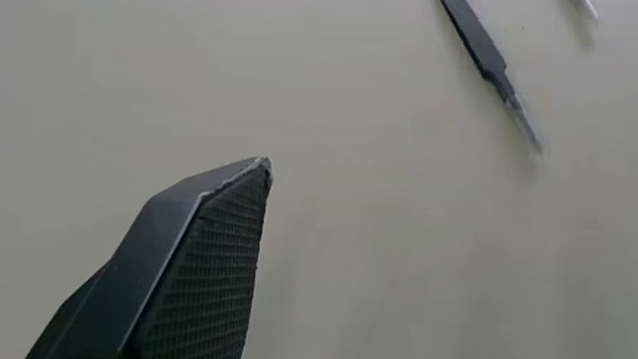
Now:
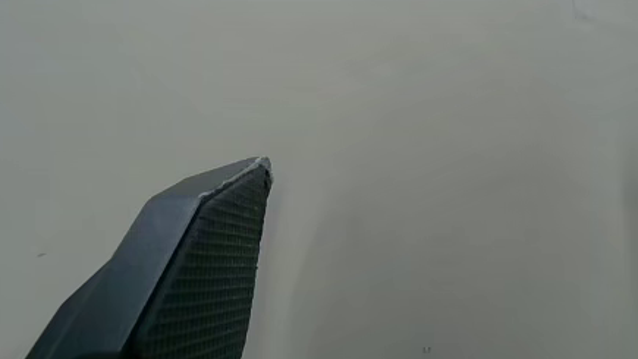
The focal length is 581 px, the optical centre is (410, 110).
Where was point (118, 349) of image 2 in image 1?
on the gripper
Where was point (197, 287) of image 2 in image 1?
on the gripper
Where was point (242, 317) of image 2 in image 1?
on the gripper
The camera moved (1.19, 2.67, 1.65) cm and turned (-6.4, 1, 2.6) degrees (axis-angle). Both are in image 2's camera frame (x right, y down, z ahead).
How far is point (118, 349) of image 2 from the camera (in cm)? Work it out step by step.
Match in image 1: it moves with the camera, so can't triangulate
Depth: about 5.4 cm
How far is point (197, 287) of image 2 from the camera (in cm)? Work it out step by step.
Match in image 1: it moves with the camera, so can't triangulate
Depth: about 6.8 cm
